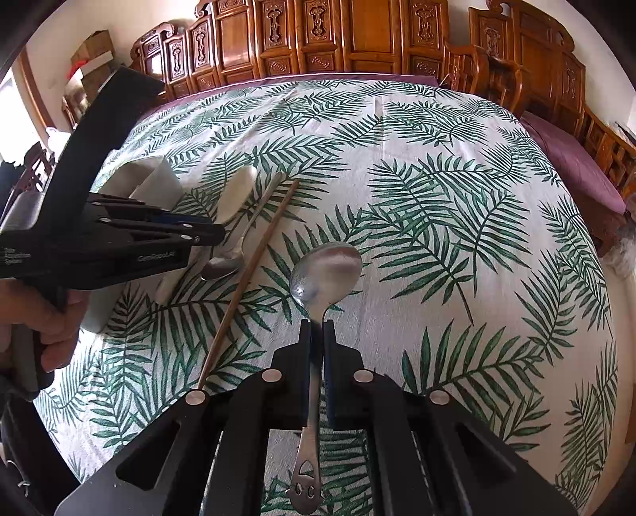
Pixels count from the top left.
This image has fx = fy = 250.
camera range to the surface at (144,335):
16.2 centimetres
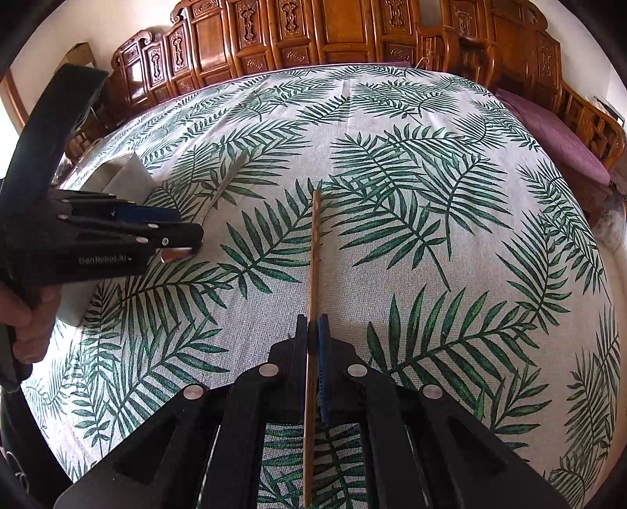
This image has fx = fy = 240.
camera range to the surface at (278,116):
28.0 centimetres
